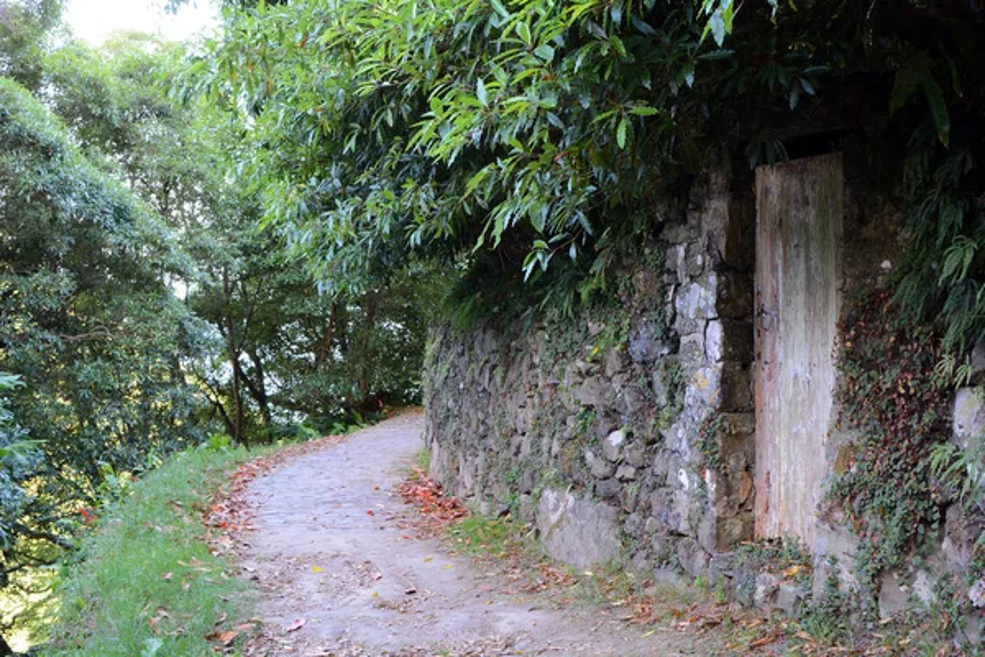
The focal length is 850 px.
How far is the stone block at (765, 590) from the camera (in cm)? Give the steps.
Edge pixels: (766, 572), (766, 607)
True size ≈ 18.5 cm
Size in pixels = 607 - 572 = 35 px
Depth = focal length × true size / size in pixels = 850 × 18.5 / 35 = 449.3 cm
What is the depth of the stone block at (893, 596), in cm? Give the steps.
Edge pixels: (892, 572), (892, 617)
True size ≈ 20.3 cm
Size in pixels = 617 - 572 = 45 px
Depth = focal length × true size / size in pixels = 850 × 20.3 / 45 = 383.4 cm
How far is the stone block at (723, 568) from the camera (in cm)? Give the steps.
Edge pixels: (722, 552), (722, 584)
True size ≈ 18.2 cm
Size in pixels = 584 - 552 = 32 px
Depth = focal length × true size / size in pixels = 850 × 18.2 / 32 = 483.4 cm
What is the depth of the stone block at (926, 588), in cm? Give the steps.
Edge pixels: (922, 568), (925, 607)
True size ≈ 16.7 cm
Size in pixels = √((925 - 922)² + (607 - 568)²) = 39 px
Depth = focal length × true size / size in pixels = 850 × 16.7 / 39 = 364.0 cm
